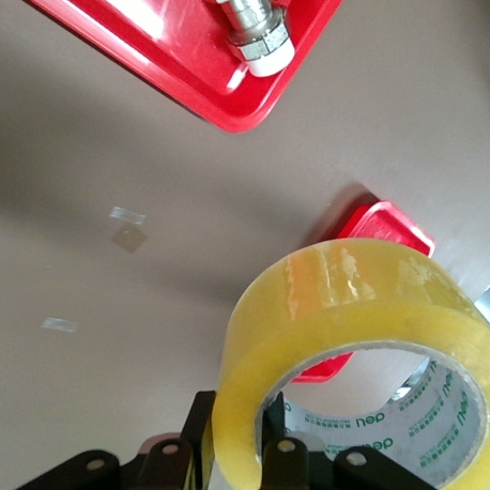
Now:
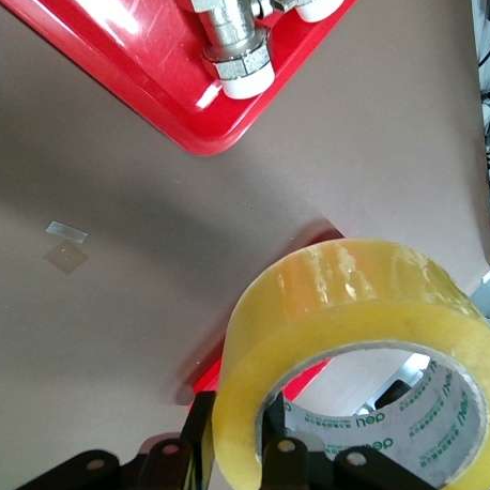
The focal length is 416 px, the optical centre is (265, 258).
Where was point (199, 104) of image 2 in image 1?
[229, 86]
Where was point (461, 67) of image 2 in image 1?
[482, 15]
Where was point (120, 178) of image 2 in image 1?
[167, 162]
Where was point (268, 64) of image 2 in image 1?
[287, 40]
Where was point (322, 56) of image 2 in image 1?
[338, 25]
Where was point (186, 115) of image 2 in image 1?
[219, 97]
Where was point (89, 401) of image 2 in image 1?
[159, 370]
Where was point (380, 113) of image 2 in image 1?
[402, 73]
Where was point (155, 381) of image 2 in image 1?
[215, 349]
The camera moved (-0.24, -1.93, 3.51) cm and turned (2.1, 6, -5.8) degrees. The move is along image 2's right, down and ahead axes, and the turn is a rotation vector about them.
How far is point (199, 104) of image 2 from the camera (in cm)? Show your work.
Match in image 1: (229, 86)
Lens distortion: small
Corrected for the turn = (229, 86) rotated by (-2.1, -6, 5.8) degrees = (202, 97)
Disparity in y = 97 − 104 = -7 px, too small to triangulate
Depth ≈ 32.6 cm
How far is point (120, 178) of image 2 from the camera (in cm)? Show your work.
Match in image 1: (167, 162)
Lens distortion: small
Corrected for the turn = (167, 162) rotated by (-2.1, -6, 5.8) degrees = (131, 164)
Disparity in y = 164 − 178 = -14 px
Pixels from centre = 164 − 258 = -94 px
Depth = (focal length × move down − pixels from centre × move ahead) / disparity = (416 × (-1.93) − (-94) × 3.51) / (-14) = (-802.88 − (-329.94)) / (-14) = -472.94 / (-14) = 33.8 cm
